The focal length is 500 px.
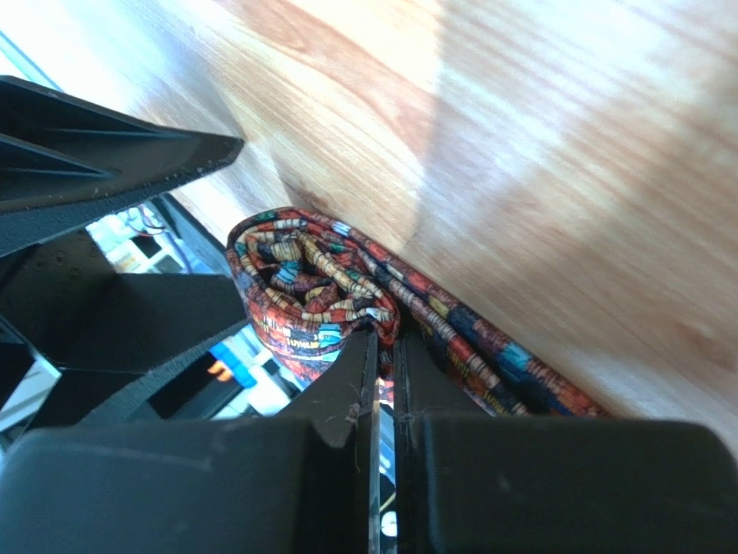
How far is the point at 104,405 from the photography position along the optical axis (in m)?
0.185

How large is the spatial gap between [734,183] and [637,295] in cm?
2.6

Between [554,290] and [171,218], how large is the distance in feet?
1.487

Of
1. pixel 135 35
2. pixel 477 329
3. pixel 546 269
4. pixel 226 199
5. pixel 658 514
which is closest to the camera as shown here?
pixel 658 514

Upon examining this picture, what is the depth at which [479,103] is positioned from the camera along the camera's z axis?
68 mm

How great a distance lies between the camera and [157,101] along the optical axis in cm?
21.5

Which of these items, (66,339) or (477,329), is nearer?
(477,329)

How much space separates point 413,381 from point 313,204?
0.078 meters

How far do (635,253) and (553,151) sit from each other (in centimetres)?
1.8

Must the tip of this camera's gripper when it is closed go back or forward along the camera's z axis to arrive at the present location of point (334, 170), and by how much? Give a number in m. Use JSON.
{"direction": "back", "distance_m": 0.027}

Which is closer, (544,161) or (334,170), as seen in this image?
(544,161)

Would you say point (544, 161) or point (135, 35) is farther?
point (135, 35)

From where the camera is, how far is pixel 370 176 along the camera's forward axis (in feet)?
0.361

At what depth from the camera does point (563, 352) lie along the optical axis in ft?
0.327

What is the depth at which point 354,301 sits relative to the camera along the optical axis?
0.440ft

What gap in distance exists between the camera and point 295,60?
9.9 centimetres

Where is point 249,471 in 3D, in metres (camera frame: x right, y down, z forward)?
(-0.008, 0.013, 0.032)

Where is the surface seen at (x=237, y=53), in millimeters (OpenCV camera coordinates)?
(-31, -53, 118)

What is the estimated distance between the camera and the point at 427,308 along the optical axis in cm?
12.4

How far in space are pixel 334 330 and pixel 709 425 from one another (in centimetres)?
8.6

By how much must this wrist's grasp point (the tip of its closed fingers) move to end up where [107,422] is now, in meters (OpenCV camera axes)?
(-0.105, 0.038, 0.041)

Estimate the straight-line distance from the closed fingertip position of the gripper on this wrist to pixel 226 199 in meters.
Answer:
0.138

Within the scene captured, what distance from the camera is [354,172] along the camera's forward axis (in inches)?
4.51

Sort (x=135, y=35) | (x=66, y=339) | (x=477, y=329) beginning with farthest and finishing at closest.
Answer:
(x=66, y=339) > (x=135, y=35) > (x=477, y=329)

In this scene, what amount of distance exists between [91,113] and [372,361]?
0.125 meters

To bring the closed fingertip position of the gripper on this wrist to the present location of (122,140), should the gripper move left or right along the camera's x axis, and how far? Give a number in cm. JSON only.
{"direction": "left", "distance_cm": 8.4}

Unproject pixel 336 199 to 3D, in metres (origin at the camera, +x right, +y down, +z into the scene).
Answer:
(-0.009, -0.021, 0.135)
